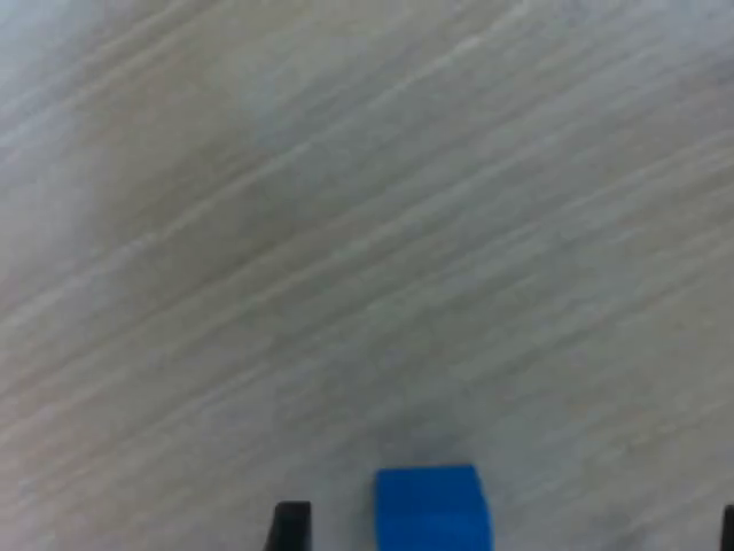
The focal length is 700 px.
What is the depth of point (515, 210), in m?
0.168
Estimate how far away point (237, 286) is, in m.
0.173
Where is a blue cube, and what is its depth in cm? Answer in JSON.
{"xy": [432, 509], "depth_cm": 15.6}
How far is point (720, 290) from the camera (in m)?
0.170
